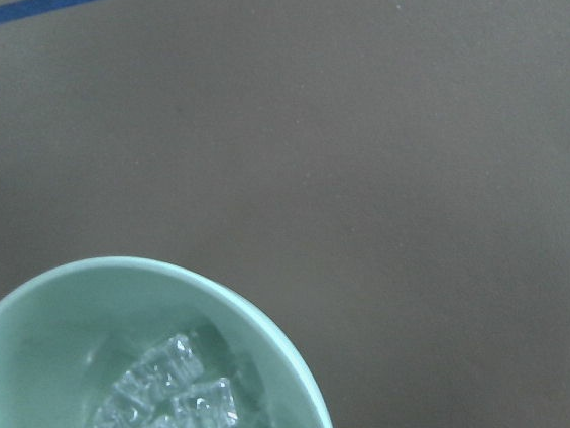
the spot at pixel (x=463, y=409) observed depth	6.9 inches
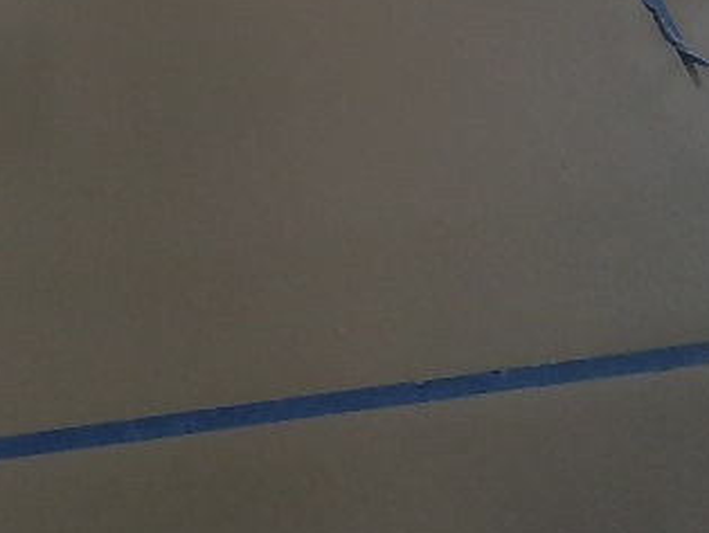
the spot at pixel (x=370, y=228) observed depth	18.5 inches
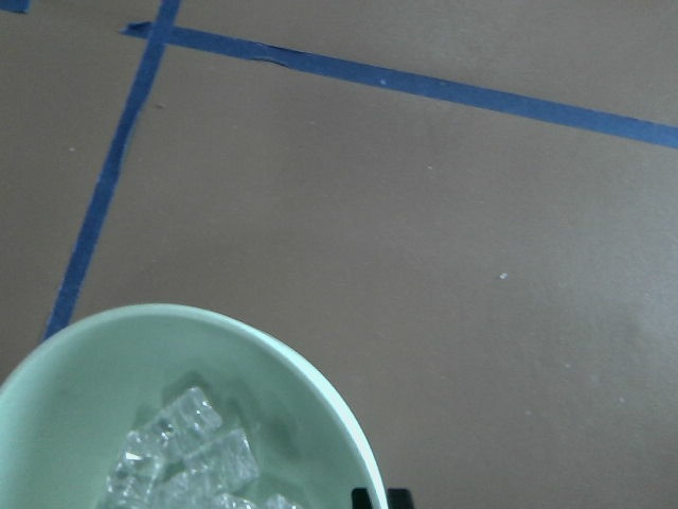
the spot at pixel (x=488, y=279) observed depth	8.6 inches
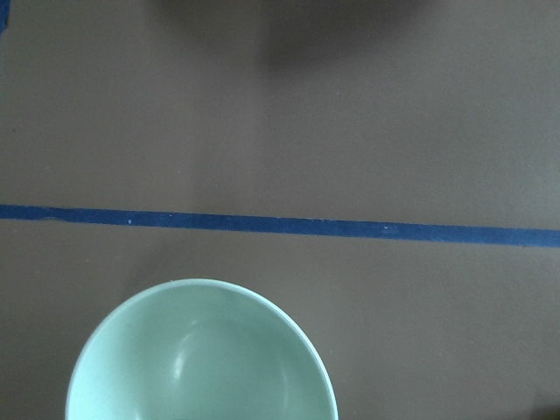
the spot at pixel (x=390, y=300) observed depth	9.5 inches
